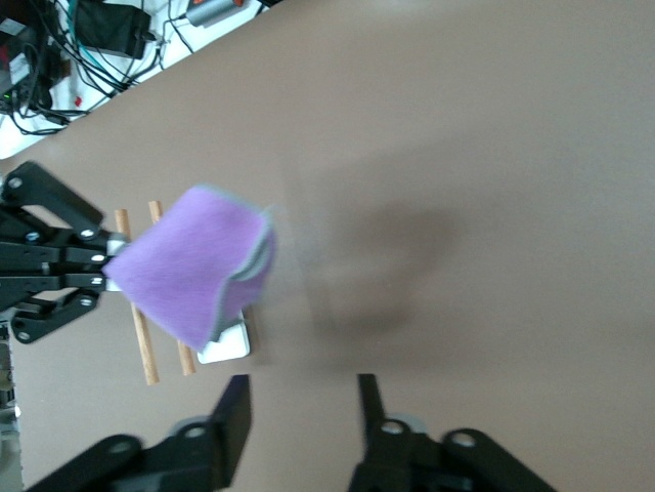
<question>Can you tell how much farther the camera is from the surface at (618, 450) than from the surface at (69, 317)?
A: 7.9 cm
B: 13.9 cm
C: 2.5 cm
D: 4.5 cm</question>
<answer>A: 7.9 cm</answer>
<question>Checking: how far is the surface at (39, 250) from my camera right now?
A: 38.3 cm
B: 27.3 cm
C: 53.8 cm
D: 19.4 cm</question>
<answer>B: 27.3 cm</answer>
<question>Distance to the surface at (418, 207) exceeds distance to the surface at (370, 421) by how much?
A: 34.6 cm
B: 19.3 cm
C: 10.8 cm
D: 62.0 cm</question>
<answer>A: 34.6 cm</answer>
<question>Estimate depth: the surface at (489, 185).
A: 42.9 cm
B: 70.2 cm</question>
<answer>A: 42.9 cm</answer>
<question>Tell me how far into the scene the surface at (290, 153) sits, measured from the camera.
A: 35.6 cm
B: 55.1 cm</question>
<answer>B: 55.1 cm</answer>
